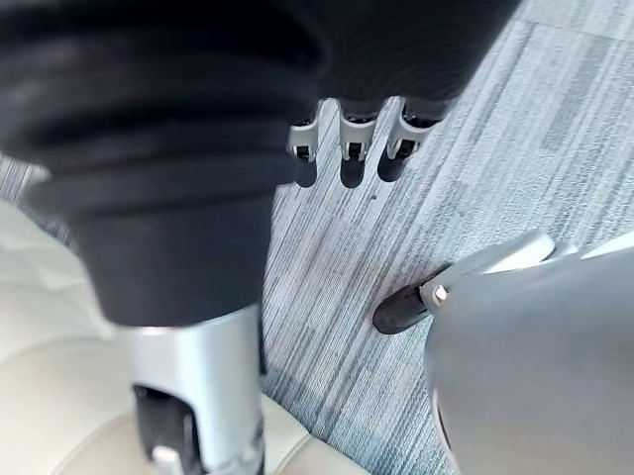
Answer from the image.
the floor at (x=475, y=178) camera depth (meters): 0.57
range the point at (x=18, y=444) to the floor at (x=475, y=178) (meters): 0.78
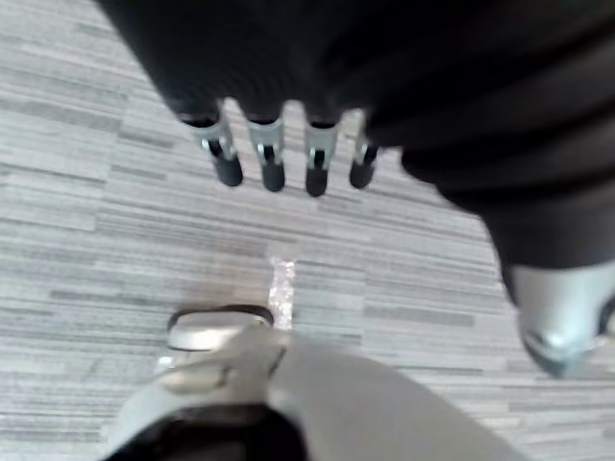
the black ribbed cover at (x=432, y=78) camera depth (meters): 0.06
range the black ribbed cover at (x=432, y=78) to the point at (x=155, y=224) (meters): 0.60
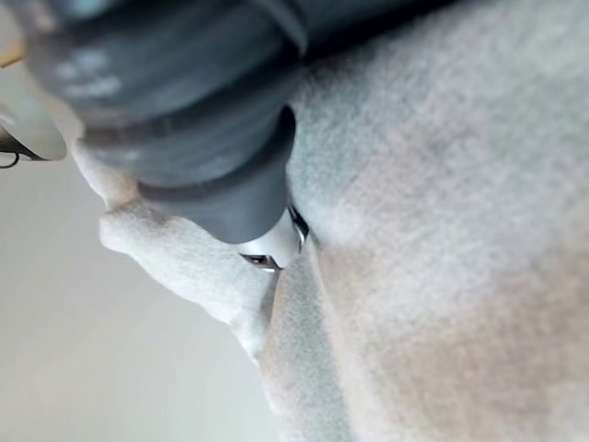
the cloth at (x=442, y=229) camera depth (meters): 0.07
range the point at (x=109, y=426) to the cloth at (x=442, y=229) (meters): 0.92
